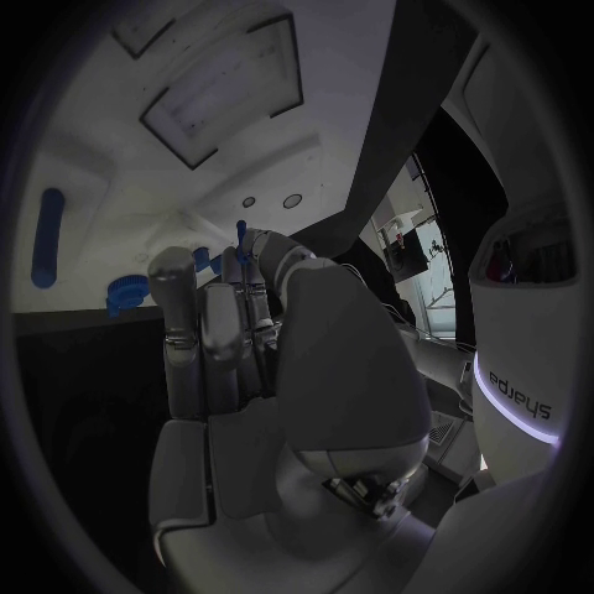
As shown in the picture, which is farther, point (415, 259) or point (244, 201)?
point (415, 259)

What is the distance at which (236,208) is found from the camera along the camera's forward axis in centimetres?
14.2

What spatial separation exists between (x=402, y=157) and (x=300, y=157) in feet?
0.53

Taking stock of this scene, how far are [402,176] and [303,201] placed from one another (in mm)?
1745

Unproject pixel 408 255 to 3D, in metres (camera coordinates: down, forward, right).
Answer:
(-0.322, 1.400, 1.158)

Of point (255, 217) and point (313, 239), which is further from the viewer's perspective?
point (313, 239)

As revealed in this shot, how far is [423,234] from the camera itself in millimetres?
2208

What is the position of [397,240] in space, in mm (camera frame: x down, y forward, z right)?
(-442, 1437, 1055)

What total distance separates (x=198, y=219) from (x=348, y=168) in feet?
0.52

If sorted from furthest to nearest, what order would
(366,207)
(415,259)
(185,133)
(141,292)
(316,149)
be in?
(415,259), (366,207), (141,292), (316,149), (185,133)

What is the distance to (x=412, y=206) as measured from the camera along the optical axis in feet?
4.13

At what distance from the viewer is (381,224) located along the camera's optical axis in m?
1.40

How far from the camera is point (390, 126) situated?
0.360ft

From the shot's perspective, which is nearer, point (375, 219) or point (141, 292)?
point (141, 292)

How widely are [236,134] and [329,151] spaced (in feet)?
0.27

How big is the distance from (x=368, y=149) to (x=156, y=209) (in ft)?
0.64

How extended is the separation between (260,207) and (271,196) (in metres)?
0.02

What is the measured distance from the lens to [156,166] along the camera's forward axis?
6.9 centimetres

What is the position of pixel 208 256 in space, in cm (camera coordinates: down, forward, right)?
(-3.7, 18.0, -9.8)

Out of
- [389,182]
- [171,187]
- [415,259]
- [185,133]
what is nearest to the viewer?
[185,133]

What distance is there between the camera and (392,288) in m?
1.35

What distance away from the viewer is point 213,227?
0.15 metres

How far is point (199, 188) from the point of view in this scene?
0.342ft
